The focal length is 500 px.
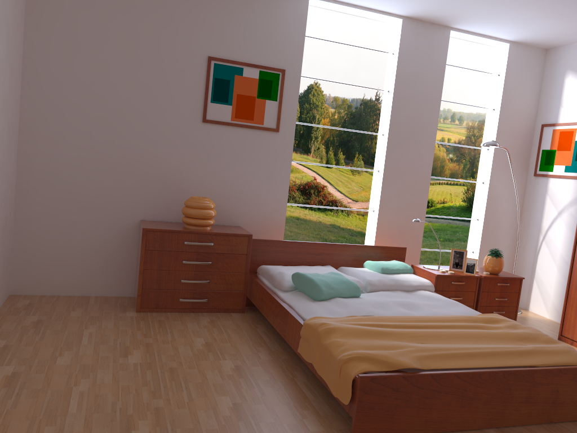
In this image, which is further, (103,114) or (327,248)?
(327,248)

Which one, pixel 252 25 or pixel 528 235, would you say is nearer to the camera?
pixel 252 25

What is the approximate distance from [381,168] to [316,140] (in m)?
2.07

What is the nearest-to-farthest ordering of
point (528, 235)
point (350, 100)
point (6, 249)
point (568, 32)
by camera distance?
point (6, 249)
point (568, 32)
point (528, 235)
point (350, 100)

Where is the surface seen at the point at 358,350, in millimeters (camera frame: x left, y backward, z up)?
(-337, -2419, -648)

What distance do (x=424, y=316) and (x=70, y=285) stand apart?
263 centimetres

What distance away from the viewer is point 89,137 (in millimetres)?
3746

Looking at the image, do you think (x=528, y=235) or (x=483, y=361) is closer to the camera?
(x=483, y=361)

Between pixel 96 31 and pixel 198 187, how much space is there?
1.37 m

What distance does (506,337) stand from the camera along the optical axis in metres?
2.83

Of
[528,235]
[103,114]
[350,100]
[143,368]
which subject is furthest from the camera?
[350,100]

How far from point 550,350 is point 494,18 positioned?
2871 millimetres

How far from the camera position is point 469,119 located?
6.72m

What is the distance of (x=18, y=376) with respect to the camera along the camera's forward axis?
2452 millimetres

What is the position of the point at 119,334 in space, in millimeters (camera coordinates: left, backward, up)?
(1065, -3153, -745)

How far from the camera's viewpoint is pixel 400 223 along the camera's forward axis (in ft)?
15.4

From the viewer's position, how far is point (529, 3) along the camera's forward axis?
381 cm

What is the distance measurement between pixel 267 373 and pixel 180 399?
0.57 meters

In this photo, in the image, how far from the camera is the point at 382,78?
6613 mm

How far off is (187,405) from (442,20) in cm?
383

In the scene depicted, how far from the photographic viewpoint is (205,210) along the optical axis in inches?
148

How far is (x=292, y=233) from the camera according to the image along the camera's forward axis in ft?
21.7

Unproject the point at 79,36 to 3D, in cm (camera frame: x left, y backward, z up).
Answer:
(152, -364, 131)
